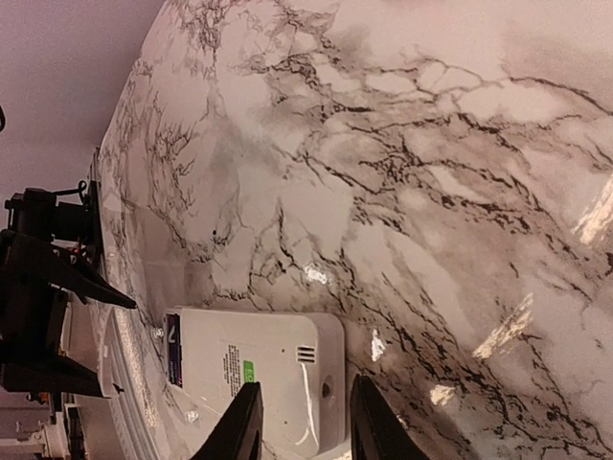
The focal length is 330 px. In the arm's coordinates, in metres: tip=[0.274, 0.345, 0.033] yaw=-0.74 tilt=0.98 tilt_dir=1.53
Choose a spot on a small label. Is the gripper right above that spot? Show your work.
Small label: pixel (247, 366)
Going straight down, the gripper lands at: (324, 387)
Gap right in the picture ≈ -0.039 m
Gap up in the picture ≈ 0.002 m
Picture right, in the arm's axes = (cos(yaw), sin(yaw)) = (cos(-0.74), sin(-0.74)) = (0.738, -0.674)
Picture up, in the arm's axes = (-sin(yaw), cos(yaw)) = (0.674, 0.738)
Move = gap right · picture right + gap up · picture up = -0.039 · (0.738, -0.674) + 0.002 · (0.674, 0.738) = (-0.027, 0.028) m
Goal = tip + move = (0.274, 0.345) + (-0.027, 0.028) = (0.247, 0.373) m
Distance to move = √((-0.027)² + 0.028²) = 0.039 m
Lined up (within 0.02 m)? 0.039 ≥ 0.02, so no
